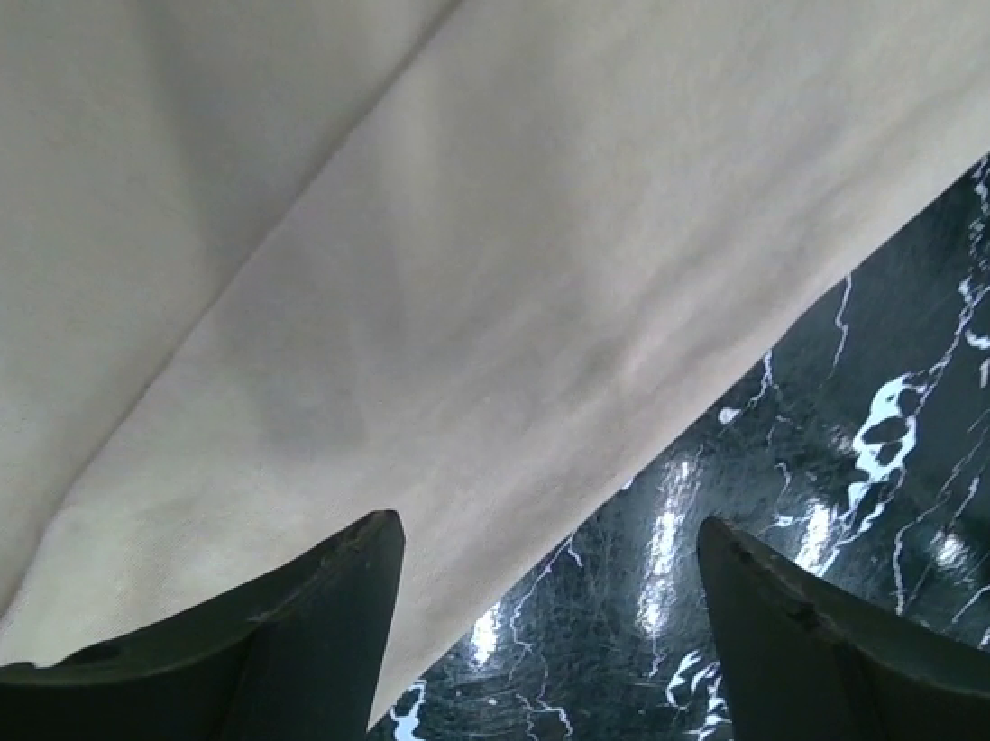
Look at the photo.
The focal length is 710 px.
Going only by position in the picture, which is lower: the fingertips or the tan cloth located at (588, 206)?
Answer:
the fingertips
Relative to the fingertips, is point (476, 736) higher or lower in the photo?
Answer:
lower
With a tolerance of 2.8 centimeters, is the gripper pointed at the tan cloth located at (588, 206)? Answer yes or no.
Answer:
no
